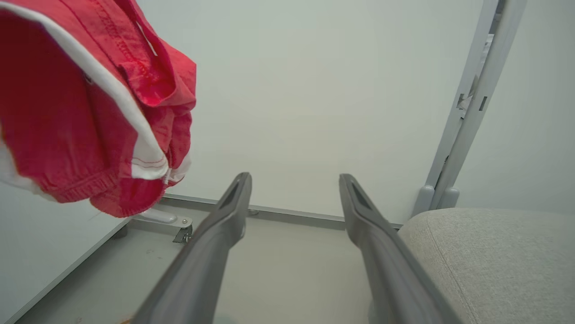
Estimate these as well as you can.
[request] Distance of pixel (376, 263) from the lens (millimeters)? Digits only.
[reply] 69
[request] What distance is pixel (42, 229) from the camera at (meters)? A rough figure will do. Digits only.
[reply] 0.48
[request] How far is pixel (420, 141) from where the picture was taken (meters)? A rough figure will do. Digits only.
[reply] 0.59
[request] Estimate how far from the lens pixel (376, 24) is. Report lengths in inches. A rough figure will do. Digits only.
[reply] 19
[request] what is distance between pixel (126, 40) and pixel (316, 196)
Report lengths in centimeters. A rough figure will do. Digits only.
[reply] 64
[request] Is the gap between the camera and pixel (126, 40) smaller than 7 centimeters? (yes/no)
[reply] no
